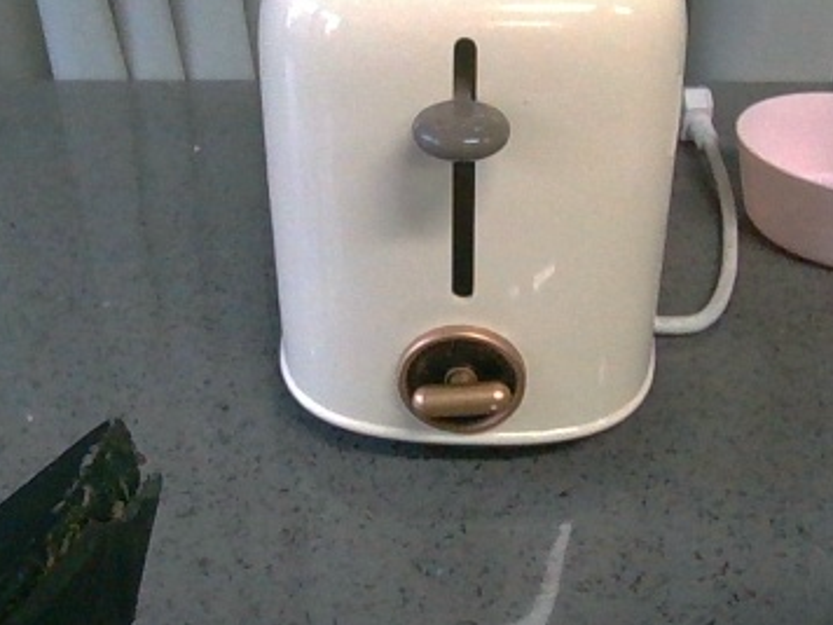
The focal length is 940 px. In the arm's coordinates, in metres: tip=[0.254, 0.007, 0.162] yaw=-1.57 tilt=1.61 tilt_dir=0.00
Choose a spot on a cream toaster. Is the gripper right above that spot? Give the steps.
Cream toaster: pixel (473, 160)
Where the gripper would land: below the image
Error right in the image ~ 0.004 m
Error up in the image ~ 0.133 m
Image right, in the arm's axes = (cos(yaw), sin(yaw)) = (cos(-1.57), sin(-1.57)) = (0.001, -1.000)
Image up, in the arm's axes = (-sin(yaw), cos(yaw)) = (1.000, 0.001)
Move = error right * image right + error up * image up = 0.004 * (0.001, -1.000) + 0.133 * (1.000, 0.001) = (0.133, -0.004) m
New position = tip + move = (0.254, 0.007) + (0.133, -0.004) = (0.387, 0.003) m
Distance to move = sqrt(0.133**2 + (-0.004)**2) = 0.133 m
Lined up (within 0.02 m)? 0.133 >= 0.02, so no
